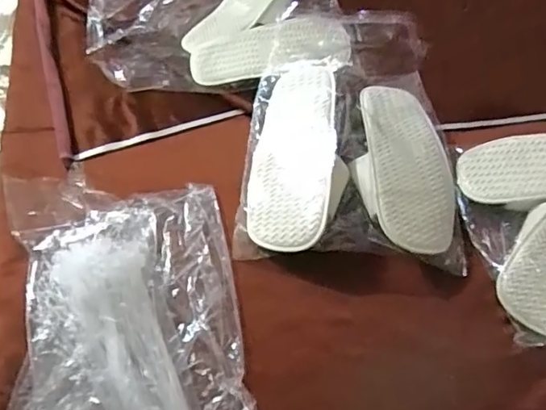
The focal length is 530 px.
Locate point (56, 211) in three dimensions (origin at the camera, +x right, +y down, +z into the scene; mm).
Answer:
(-256, 7, 622)

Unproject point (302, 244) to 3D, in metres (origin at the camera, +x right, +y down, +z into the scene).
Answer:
(0.033, 0.045, 0.597)

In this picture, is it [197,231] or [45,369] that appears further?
[197,231]

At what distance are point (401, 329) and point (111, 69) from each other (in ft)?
1.64

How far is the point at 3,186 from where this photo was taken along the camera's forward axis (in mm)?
588

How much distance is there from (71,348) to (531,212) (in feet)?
1.77

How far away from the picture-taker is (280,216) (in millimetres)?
617

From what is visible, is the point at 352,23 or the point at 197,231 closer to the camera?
the point at 197,231

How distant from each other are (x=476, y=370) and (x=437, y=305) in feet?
0.26

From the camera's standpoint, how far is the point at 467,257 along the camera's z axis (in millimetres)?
628

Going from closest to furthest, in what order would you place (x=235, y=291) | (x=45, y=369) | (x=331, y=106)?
(x=45, y=369), (x=235, y=291), (x=331, y=106)

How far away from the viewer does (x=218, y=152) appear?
0.75m

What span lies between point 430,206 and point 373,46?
240 mm

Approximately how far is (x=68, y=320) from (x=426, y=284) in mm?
403

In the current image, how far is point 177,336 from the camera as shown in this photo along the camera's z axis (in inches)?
22.26

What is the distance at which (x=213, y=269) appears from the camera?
611 mm

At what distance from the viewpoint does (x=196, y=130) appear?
2.446 ft

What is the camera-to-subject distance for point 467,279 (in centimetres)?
62.1

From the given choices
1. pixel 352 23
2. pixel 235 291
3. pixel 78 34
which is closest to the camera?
pixel 235 291

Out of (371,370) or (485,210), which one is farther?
(485,210)

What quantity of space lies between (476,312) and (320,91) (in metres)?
0.33

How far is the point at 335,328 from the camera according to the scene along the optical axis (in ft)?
1.96

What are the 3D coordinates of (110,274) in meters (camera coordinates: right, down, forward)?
(-0.175, 0.075, 0.571)
